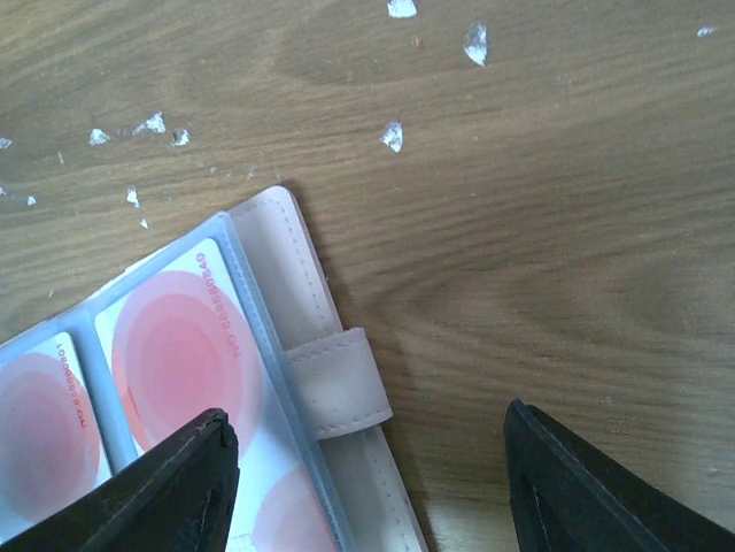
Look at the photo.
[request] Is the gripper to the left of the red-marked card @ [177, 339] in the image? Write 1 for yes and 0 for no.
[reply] 0
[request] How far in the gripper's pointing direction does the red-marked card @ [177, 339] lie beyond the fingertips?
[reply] 2.7 cm
